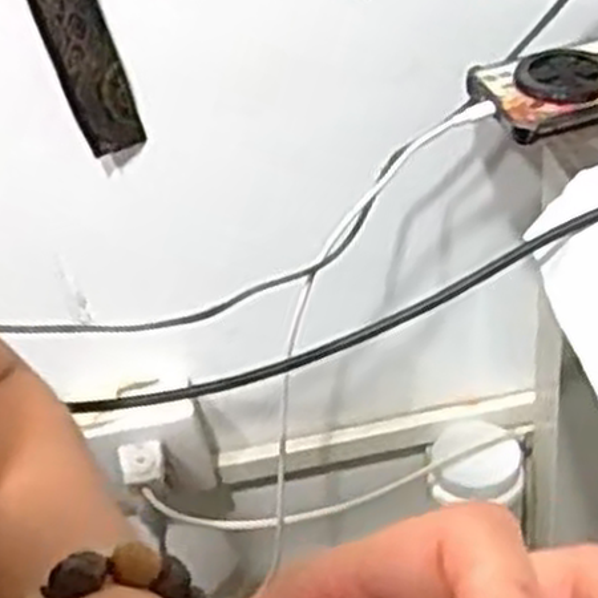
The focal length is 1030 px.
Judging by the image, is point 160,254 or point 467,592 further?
point 160,254

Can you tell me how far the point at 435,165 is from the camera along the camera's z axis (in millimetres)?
705

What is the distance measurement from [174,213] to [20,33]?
14.5 centimetres

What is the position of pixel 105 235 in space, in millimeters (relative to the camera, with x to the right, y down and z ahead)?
(-123, -40, 695)

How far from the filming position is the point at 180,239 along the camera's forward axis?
0.698 m

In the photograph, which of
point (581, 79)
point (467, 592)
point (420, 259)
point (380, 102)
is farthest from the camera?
point (420, 259)

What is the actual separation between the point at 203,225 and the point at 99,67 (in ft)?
0.393

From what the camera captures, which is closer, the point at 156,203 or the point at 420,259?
the point at 156,203

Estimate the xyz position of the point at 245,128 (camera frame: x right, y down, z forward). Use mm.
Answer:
(-33, -107, 666)

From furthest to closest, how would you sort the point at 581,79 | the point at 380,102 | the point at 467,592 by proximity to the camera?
the point at 380,102 > the point at 581,79 > the point at 467,592

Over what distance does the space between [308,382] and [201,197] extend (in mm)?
199

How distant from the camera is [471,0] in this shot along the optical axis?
61.6 cm

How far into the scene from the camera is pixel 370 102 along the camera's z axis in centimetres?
65.4

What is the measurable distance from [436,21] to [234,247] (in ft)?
0.651

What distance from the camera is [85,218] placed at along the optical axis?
26.99 inches

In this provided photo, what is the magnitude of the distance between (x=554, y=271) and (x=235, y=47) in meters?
0.242

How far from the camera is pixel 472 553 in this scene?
0.638ft

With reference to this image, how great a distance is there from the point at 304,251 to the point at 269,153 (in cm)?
7.1

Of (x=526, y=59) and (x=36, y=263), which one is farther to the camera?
(x=36, y=263)

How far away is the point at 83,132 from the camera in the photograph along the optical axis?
63.9 centimetres

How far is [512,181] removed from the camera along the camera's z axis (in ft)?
2.346

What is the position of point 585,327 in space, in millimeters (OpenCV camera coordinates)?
(142, 14, 501)

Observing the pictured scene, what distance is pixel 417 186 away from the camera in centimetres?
71.7
